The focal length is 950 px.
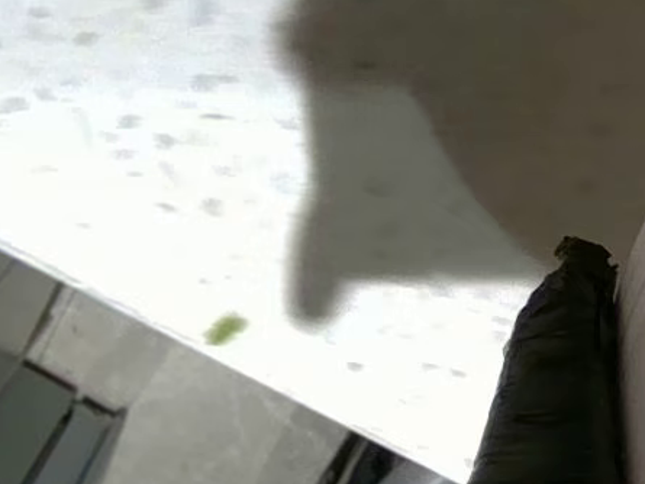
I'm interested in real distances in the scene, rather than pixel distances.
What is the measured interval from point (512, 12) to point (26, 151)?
3.67 inches

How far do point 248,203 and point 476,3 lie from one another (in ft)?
0.19

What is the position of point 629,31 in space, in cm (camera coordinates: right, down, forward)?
(5.4, -3.7, 16.5)

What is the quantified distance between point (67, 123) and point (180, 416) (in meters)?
1.12

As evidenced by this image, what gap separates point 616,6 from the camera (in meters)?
0.16

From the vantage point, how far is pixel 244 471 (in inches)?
51.77

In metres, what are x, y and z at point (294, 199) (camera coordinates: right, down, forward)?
(-0.004, -0.008, 0.190)

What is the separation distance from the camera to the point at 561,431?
0.322 feet

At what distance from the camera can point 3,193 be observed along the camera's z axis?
0.655 feet

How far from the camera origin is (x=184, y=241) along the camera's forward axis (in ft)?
0.65

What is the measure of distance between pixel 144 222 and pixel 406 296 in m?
0.05

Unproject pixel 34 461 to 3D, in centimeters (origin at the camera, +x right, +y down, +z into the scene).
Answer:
(-31.1, 24.5, 112.2)

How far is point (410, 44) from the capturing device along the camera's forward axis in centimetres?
17.1

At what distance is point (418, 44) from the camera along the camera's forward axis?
0.561ft

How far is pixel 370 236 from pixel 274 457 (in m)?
1.14

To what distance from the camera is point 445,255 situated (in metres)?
0.19

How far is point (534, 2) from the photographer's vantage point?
16.5 centimetres

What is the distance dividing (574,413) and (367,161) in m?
0.09
